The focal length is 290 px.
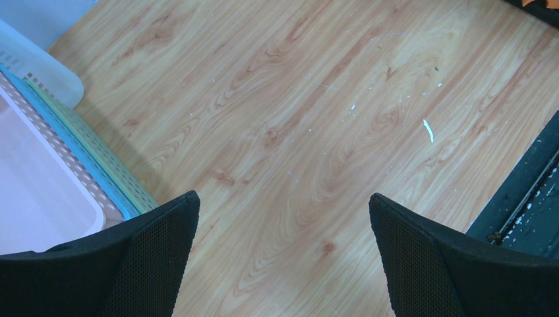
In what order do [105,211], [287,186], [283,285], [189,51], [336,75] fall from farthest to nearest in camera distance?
[189,51] → [336,75] → [287,186] → [283,285] → [105,211]

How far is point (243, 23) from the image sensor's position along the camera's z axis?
0.468 metres

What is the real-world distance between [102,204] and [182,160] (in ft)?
0.553

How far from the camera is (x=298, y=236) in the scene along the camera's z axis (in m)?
0.372

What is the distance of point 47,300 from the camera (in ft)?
0.188

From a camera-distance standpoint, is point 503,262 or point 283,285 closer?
point 503,262

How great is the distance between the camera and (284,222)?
0.378 metres

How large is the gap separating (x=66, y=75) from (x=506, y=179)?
632 millimetres

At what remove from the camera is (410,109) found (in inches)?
15.62

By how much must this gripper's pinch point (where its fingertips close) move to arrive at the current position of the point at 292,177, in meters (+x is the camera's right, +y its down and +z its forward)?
(0.011, 0.004, 0.243)

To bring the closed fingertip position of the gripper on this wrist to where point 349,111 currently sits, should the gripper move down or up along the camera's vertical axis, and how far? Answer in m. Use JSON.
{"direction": "up", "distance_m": 0.089}

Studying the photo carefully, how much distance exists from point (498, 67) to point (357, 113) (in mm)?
208

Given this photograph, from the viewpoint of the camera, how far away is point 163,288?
4.15 inches

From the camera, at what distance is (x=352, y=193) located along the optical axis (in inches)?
14.86

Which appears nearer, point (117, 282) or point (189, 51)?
point (117, 282)

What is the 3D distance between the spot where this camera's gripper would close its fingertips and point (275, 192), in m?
0.242

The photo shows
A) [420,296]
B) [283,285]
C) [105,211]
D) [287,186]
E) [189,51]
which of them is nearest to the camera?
[420,296]

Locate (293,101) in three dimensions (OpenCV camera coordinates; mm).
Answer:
(14, -89, 422)

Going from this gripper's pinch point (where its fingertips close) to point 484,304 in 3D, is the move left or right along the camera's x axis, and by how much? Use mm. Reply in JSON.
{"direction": "right", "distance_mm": 46}

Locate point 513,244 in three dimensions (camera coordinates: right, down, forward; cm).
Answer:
(27.7, 10.0, 33.9)

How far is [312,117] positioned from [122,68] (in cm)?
33.3

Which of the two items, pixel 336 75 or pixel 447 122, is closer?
pixel 447 122

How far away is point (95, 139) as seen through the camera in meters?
0.407

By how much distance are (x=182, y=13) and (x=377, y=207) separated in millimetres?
499

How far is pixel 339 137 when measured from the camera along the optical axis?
0.399 meters

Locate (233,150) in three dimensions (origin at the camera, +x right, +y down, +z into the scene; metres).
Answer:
(-0.075, -0.015, 0.413)

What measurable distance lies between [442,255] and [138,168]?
0.433m
